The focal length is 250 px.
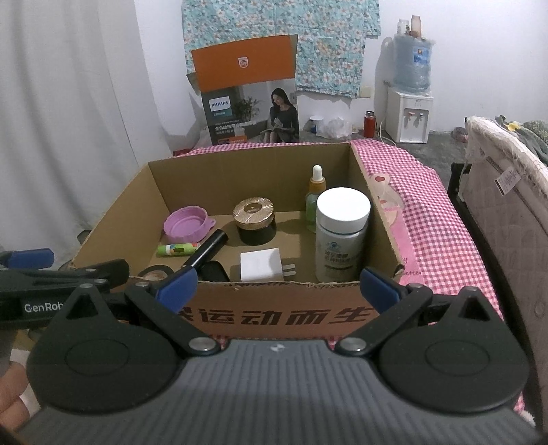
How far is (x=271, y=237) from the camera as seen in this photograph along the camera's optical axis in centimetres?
37.2

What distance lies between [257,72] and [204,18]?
39.25 inches

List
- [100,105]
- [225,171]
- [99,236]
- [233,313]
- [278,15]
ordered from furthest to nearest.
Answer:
[278,15]
[100,105]
[225,171]
[99,236]
[233,313]

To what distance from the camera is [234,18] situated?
139.7 centimetres

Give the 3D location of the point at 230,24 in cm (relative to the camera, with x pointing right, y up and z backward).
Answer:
(-34.6, 133.9, -142.9)

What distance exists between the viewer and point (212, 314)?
206 mm

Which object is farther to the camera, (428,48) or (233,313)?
(428,48)

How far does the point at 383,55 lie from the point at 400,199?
1.586 meters

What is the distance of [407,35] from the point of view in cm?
117.3

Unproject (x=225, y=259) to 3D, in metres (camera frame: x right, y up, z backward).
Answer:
(-0.075, -0.066, -0.351)

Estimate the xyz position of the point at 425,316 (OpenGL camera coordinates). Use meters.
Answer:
(0.053, -0.038, -0.076)

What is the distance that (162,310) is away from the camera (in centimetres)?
6.9

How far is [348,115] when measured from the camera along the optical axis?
5.877 feet

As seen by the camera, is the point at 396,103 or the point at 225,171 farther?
the point at 396,103

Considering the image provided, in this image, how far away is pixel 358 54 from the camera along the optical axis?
146.2 cm

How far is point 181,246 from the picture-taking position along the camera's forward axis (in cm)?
35.6

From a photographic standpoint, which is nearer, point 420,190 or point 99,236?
point 99,236

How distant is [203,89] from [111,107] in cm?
67.5

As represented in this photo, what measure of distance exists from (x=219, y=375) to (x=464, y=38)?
2192 millimetres

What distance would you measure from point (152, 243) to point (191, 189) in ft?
0.347

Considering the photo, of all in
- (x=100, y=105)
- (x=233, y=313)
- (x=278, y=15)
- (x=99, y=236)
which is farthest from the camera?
(x=278, y=15)

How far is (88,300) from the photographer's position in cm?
7.0

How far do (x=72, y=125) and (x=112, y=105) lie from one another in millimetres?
335
